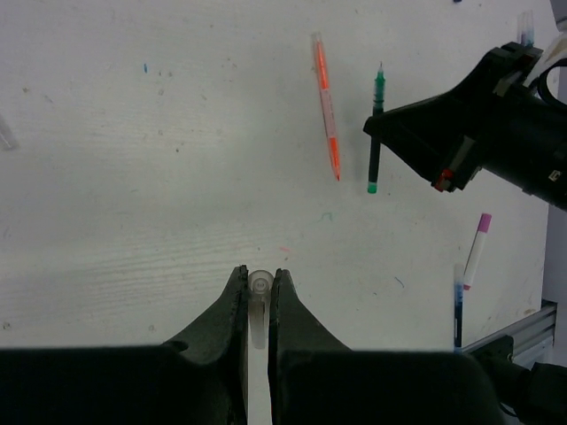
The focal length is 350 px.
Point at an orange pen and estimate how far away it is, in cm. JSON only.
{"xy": [317, 44], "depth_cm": 33.6}
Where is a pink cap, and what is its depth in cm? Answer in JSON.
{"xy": [485, 219], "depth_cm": 53.2}
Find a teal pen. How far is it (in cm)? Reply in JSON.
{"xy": [375, 141], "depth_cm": 33.0}
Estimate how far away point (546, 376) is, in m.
0.46
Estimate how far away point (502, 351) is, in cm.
59.8
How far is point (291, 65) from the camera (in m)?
0.32
